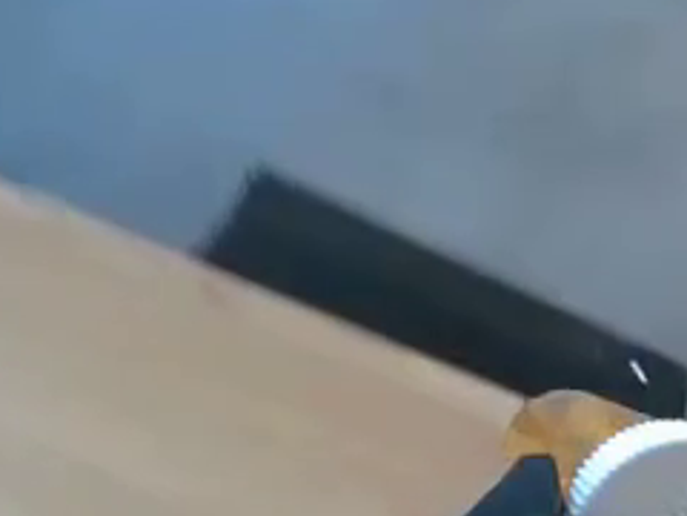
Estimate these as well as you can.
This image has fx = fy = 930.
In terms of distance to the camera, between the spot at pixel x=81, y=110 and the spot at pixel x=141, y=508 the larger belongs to the spot at pixel x=81, y=110.
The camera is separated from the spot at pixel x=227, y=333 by 12.6 in.
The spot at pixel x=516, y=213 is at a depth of 55.6 in.
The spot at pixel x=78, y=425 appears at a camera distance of 12.4 in.
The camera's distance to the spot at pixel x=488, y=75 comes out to 60.1 in.
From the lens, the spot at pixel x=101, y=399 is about 12.5 in away.
